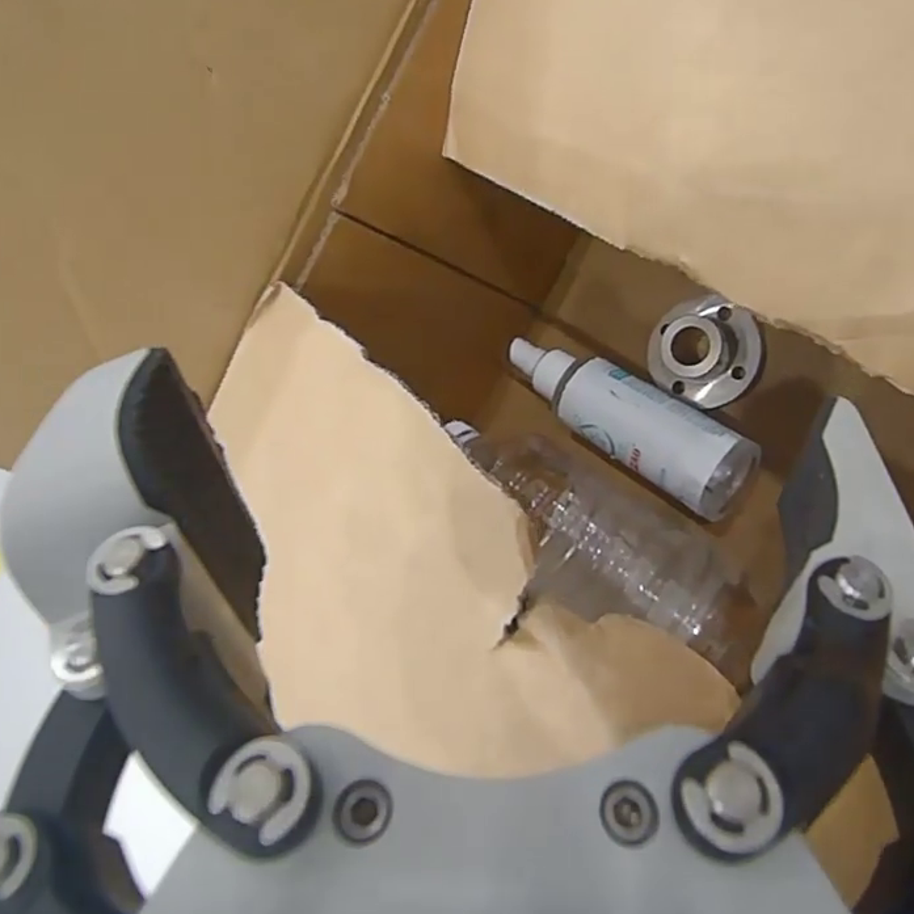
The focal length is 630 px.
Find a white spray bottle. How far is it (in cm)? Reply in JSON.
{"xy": [631, 424], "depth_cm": 28.8}
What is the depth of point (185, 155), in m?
0.237
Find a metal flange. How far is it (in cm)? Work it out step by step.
Pixel: (702, 346)
Endpoints: (658, 326), (760, 377)
Size in pixels = sqrt((760 - 658)**2 + (377 - 326)**2) = 114 px
Actual size ~ 5.3 cm
Distance from the camera = focal length * actual size / size in pixels = 630 * 5.3 / 114 = 29.3 cm
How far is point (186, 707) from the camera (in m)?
0.068
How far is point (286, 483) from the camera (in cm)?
22.2
